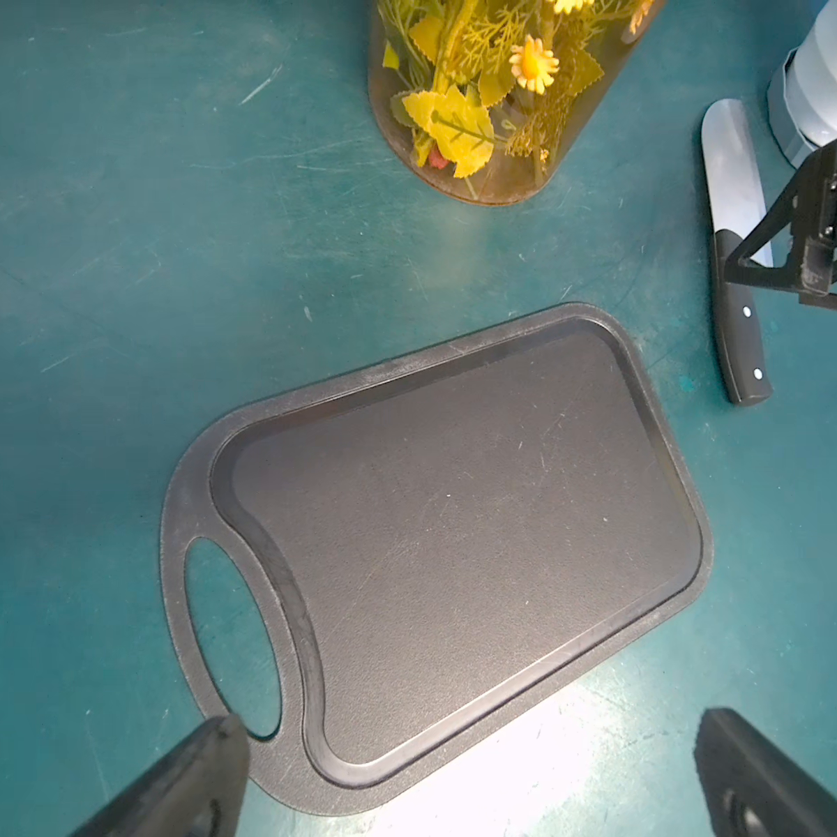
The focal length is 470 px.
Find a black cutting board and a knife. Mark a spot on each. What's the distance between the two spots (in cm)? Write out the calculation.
Black cutting board: pixel (465, 550), depth ≈ 27.0 cm
Knife: pixel (740, 347), depth ≈ 33.7 cm
Offset in the image plane ≈ 23.1 cm
Depth offset = 33.7 − 27.0 = 6.7 cm
Distance = √(offset in the image plane² + depth offset²) = √(23.1² + 6.7²) = 24.1 cm
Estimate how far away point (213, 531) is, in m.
0.23
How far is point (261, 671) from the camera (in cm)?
23.1
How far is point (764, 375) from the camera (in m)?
0.34
